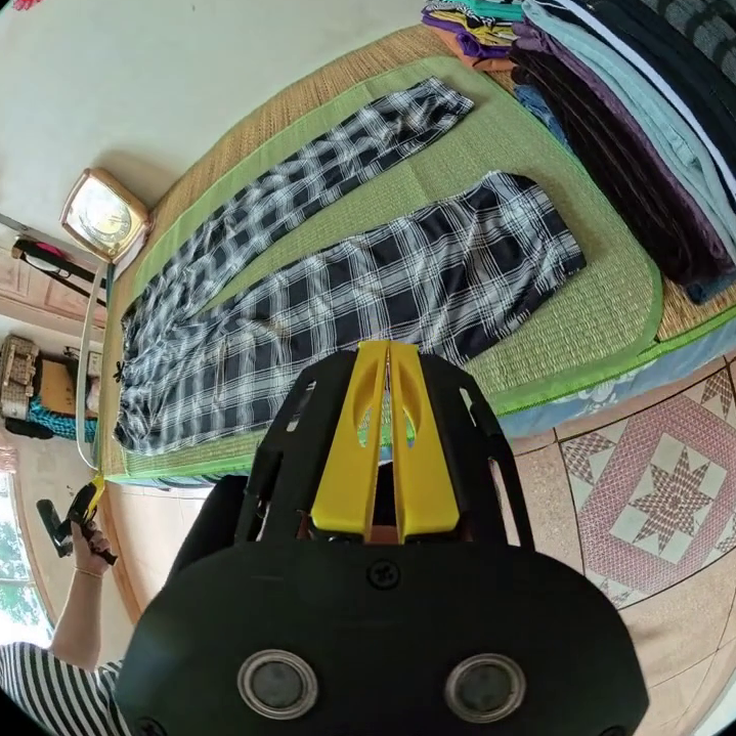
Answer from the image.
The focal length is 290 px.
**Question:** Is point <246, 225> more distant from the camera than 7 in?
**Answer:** Yep.

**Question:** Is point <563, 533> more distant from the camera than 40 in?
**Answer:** Nope.

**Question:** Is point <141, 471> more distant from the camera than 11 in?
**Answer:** Yep.

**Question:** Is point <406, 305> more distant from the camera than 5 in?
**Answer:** Yep.

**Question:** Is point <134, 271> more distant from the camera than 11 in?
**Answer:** Yep.

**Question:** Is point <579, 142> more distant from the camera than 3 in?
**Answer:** Yep.

